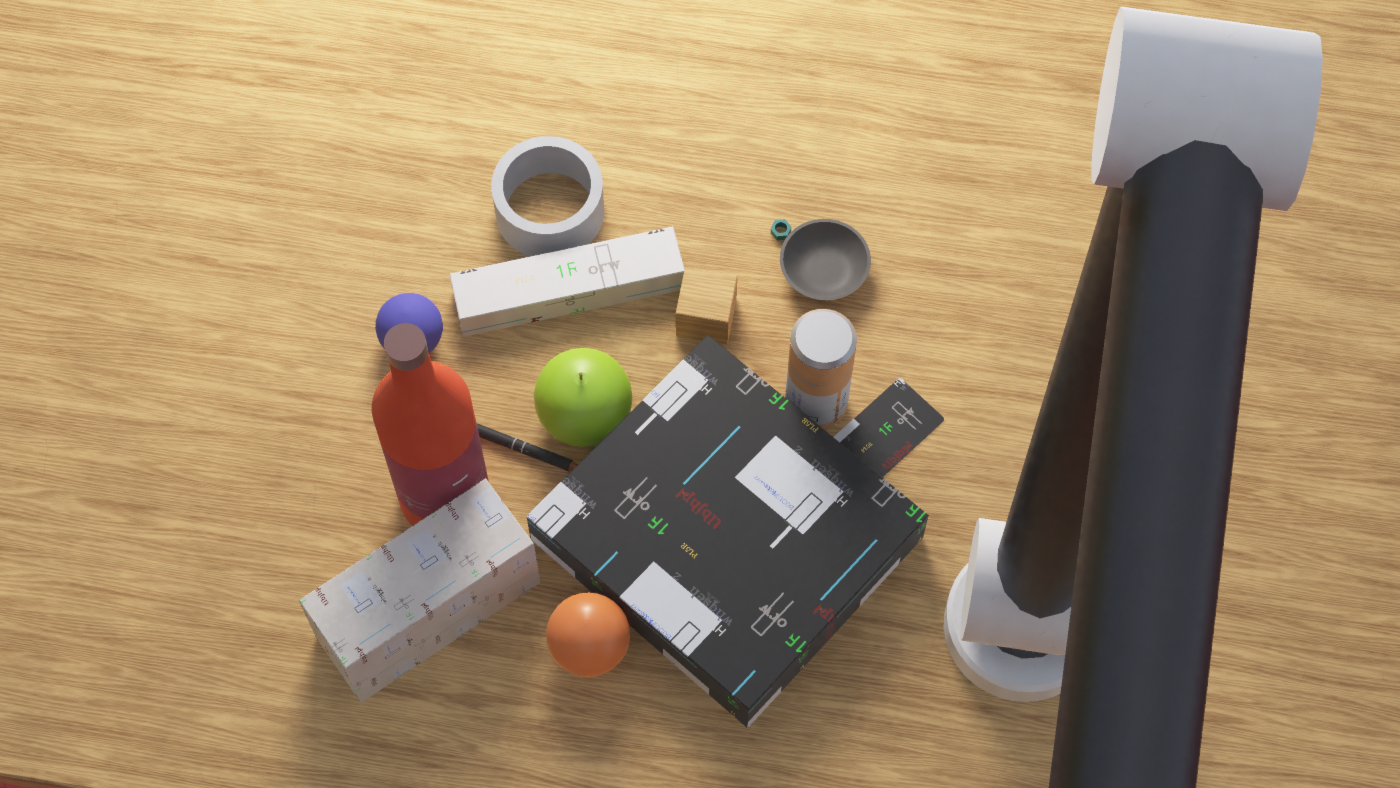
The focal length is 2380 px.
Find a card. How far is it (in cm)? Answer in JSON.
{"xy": [890, 427], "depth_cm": 200.7}
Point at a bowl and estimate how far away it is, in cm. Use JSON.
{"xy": [825, 259], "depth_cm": 206.7}
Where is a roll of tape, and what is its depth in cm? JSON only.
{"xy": [543, 162], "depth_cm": 208.7}
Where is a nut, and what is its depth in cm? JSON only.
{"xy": [780, 224], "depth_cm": 208.0}
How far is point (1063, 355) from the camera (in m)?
1.51
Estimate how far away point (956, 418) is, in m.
2.01
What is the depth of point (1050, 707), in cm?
191.0
